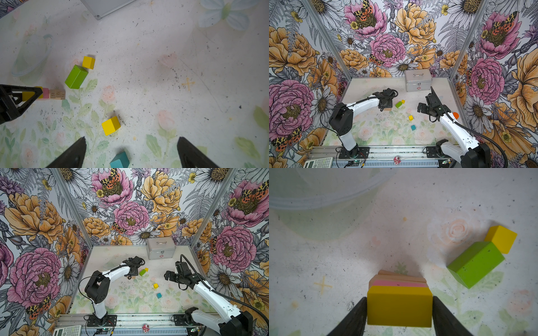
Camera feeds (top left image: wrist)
What would it take, sideways and vertically, for the arm to point at the teal cube at (120, 160), in cm? Answer in a sentence.
Answer:
The move is 2 cm left and 14 cm down.
How far in front of the end effector tip, along its axis, is the teal cube at (120, 160), in cm? Answer in a sentence.
Answer:
It's 6 cm.
